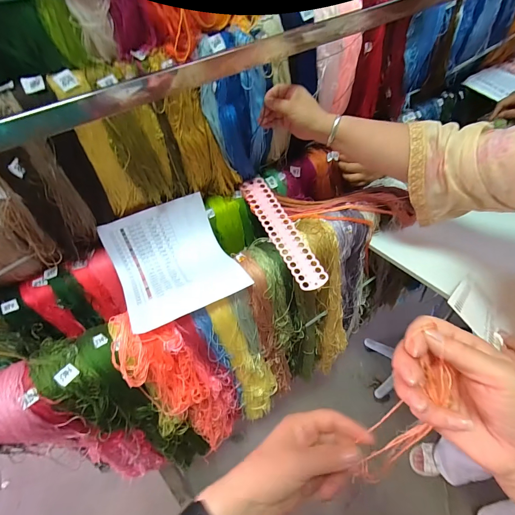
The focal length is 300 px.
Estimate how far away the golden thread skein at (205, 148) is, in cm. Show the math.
Opposite edges: (175, 93), (224, 195)
Actual span ≈ 22.2 cm
Apparent span = sqrt((224 - 175)^2 + (195 - 93)^2) = 113 px
Depth = focal length * actual span / apparent span = 300 * 22.2 / 113 = 58.9 cm
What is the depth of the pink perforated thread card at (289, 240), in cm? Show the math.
Opposite edges: (248, 182), (319, 289)
Actual span ≈ 27.1 cm
Apparent span = sqrt((319 - 248)^2 + (289 - 182)^2) = 128 px
Depth = focal length * actual span / apparent span = 300 * 27.1 / 128 = 63.5 cm
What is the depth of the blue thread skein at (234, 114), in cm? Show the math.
Opposite edges: (235, 31), (243, 180)
Actual span ≈ 28.7 cm
Apparent span = sqrt((243 - 235)^2 + (180 - 31)^2) = 149 px
Depth = focal length * actual span / apparent span = 300 * 28.7 / 149 = 57.8 cm
